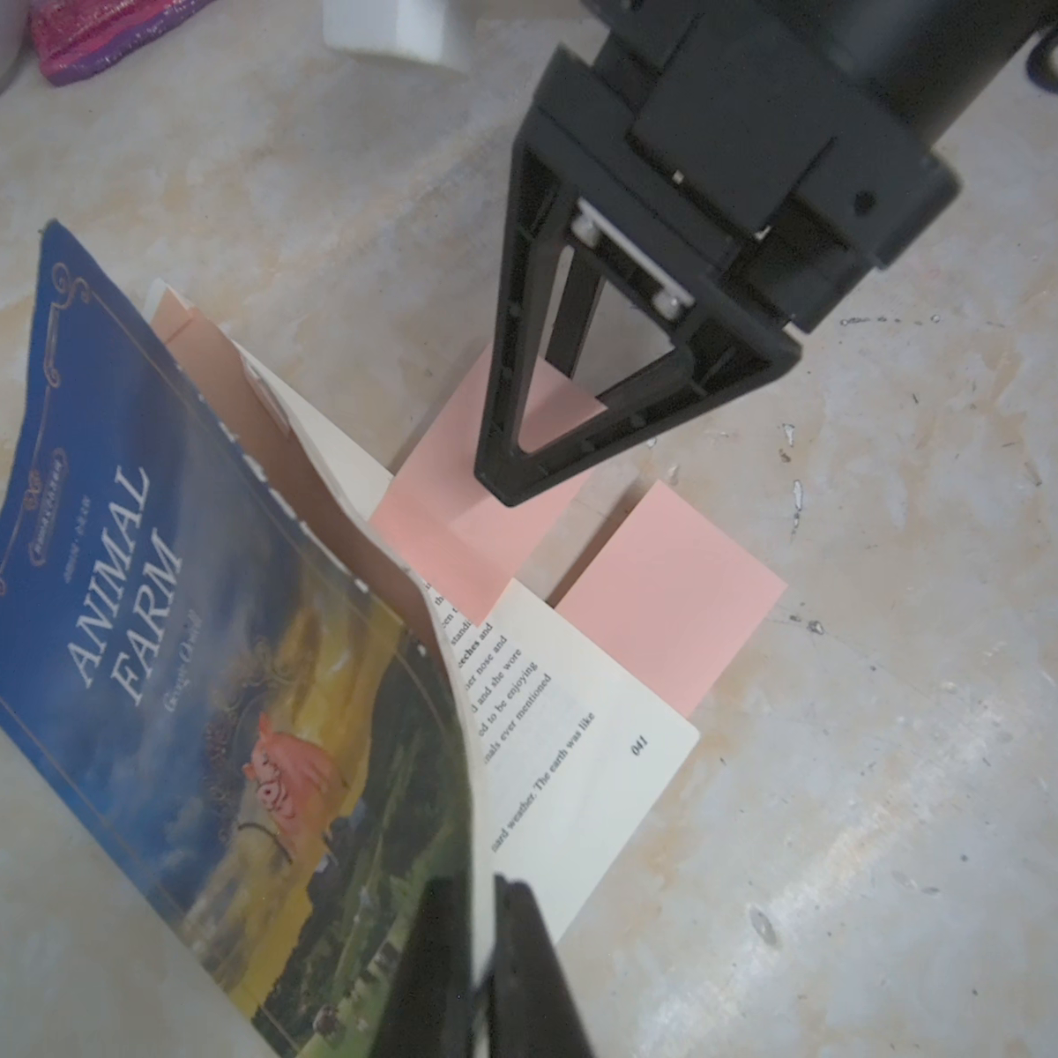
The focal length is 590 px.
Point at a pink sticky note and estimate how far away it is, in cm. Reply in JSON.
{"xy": [671, 597], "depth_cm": 18.3}
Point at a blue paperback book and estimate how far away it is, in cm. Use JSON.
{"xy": [224, 703], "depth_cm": 18.6}
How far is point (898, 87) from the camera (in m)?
0.09
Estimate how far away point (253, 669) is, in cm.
18.6
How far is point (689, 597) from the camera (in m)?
0.18
